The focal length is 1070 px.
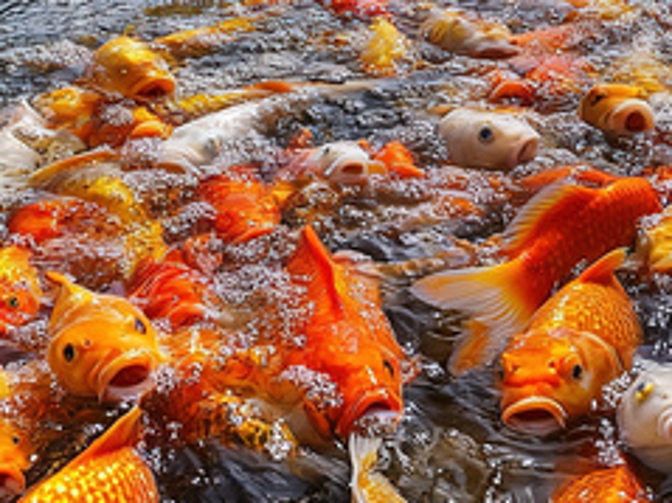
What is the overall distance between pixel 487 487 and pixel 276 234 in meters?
1.50

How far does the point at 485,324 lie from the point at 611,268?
443 mm

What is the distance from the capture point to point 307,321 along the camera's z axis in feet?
10.5

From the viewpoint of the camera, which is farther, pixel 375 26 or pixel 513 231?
pixel 375 26

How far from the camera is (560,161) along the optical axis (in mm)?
4389

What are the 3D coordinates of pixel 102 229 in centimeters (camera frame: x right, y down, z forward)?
(-79, -8, 416)

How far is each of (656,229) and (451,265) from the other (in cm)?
74

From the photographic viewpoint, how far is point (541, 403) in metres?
2.78

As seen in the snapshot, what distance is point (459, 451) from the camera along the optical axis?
2.96 meters

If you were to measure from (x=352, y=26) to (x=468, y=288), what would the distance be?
311cm

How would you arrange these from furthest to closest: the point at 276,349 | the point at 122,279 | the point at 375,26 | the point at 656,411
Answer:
the point at 375,26, the point at 122,279, the point at 276,349, the point at 656,411

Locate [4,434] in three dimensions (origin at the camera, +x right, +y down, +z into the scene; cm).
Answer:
(-80, 46, 299)

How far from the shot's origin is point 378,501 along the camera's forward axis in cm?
259

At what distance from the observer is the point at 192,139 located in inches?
186

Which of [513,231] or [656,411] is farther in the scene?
[513,231]

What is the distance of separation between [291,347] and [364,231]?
1.04 meters

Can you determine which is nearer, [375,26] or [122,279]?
[122,279]

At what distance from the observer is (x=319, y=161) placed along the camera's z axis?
4.44m

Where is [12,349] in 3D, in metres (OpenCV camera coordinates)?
(-0.91, 0.30, 3.51)

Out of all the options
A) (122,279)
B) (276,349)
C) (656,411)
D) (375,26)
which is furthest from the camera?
(375,26)

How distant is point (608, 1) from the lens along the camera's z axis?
5995 millimetres

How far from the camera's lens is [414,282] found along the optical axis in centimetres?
376

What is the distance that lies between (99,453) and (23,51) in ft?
13.4
